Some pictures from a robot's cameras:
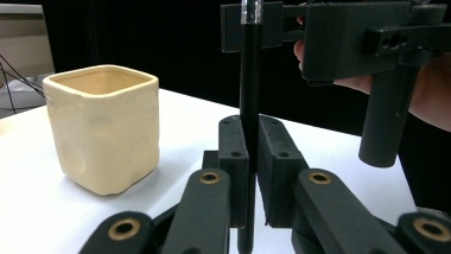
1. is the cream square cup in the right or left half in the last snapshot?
left
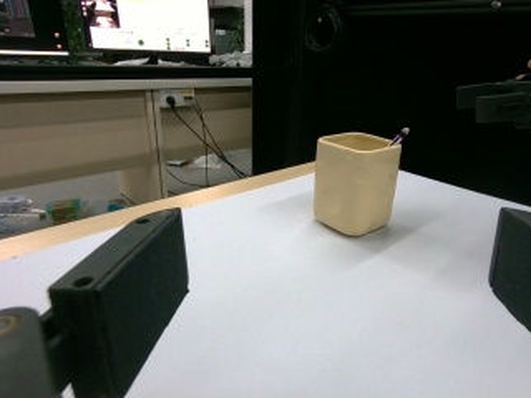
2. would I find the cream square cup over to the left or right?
right
